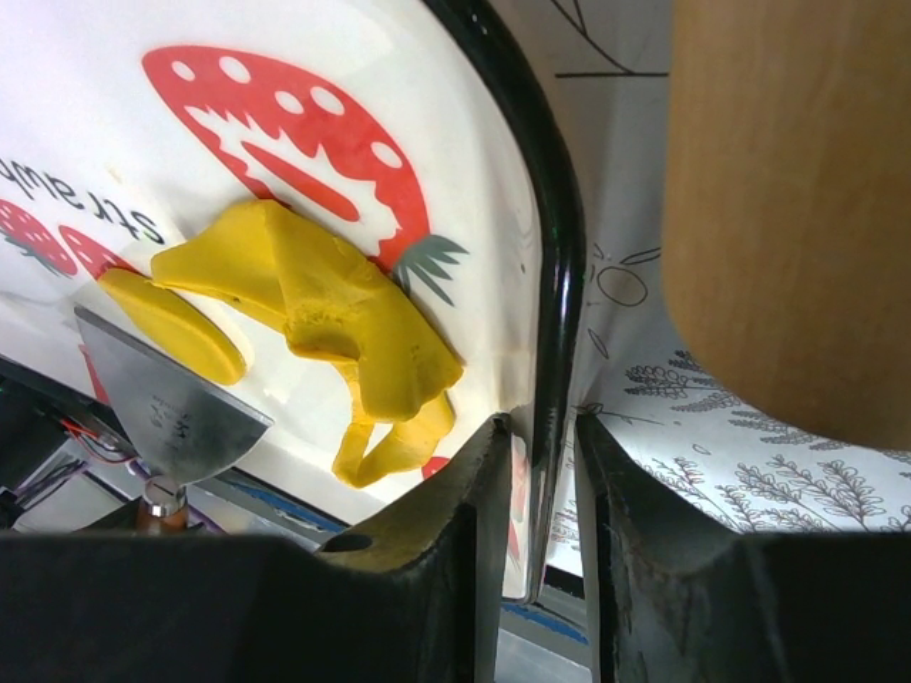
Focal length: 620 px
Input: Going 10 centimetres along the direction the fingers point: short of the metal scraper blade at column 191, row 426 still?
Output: no
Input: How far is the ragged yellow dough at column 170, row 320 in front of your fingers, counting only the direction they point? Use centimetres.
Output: That'd be 5.1 centimetres.
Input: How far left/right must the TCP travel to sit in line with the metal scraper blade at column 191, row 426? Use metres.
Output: My estimate is 0.160 metres to the left.
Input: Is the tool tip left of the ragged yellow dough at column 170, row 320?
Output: no
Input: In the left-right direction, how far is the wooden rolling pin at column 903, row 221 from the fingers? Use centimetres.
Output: It comes to 2.1 centimetres to the right.
